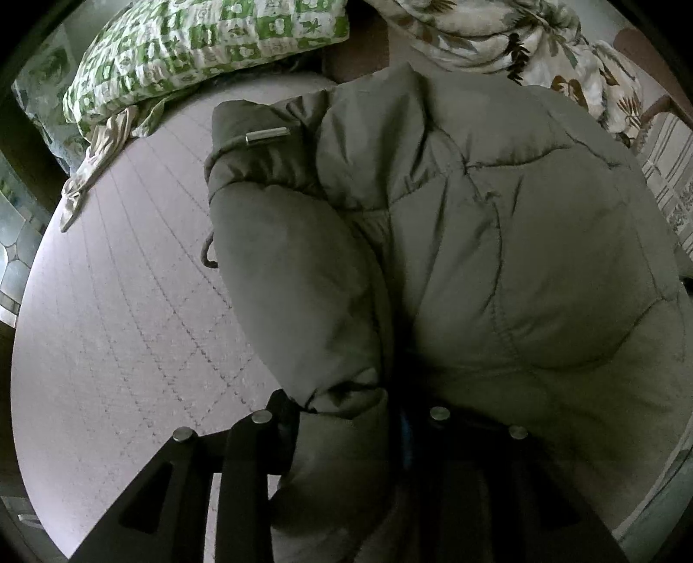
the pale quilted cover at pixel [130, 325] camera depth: 156mm
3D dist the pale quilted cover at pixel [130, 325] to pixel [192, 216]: 106mm
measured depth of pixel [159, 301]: 164mm
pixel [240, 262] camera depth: 93mm
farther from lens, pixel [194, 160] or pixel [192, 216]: pixel [194, 160]
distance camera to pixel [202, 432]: 128mm
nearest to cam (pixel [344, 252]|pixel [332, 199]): pixel [344, 252]
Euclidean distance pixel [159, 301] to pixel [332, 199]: 149mm
